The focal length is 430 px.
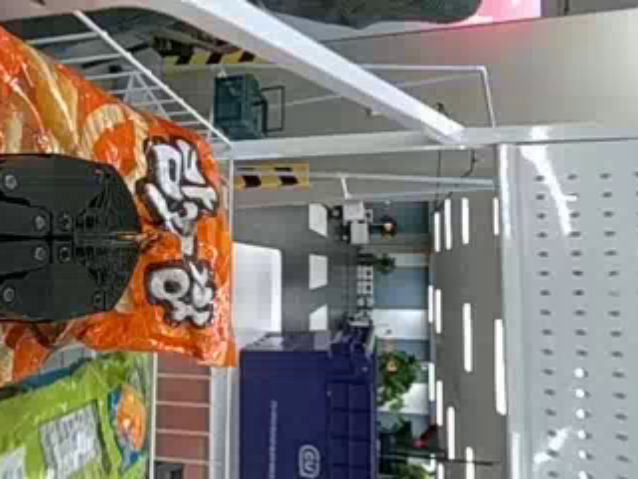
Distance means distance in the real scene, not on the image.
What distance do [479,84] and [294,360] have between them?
1.557 meters

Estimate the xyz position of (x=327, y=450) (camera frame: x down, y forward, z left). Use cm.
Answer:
(48.7, 100.0, -1.9)

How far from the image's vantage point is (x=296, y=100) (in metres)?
2.055

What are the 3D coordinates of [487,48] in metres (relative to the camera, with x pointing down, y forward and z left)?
(-0.867, 2.012, -0.761)

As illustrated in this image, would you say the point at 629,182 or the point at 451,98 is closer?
the point at 629,182

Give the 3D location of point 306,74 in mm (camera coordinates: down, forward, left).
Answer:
(-98, 257, 8)

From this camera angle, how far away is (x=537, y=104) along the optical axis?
1954 millimetres

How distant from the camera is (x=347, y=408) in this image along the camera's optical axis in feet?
3.259

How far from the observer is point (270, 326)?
1289mm

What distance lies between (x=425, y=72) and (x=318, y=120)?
52.9 cm

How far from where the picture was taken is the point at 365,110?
6.730ft

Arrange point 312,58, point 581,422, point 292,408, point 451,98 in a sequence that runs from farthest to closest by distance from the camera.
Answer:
point 451,98
point 292,408
point 581,422
point 312,58

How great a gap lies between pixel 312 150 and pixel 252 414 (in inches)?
32.97

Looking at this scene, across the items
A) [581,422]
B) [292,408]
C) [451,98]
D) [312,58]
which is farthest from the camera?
[451,98]

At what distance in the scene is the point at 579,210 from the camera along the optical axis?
373 mm

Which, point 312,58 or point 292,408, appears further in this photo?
point 292,408

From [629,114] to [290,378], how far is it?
1.820m

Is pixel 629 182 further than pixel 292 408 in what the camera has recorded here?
No

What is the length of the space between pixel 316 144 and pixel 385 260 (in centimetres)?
1090.1

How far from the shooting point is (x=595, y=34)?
1942 millimetres

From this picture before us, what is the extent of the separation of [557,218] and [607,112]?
190.8 centimetres

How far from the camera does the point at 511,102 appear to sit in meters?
1.974

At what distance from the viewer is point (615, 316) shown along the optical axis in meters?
0.363
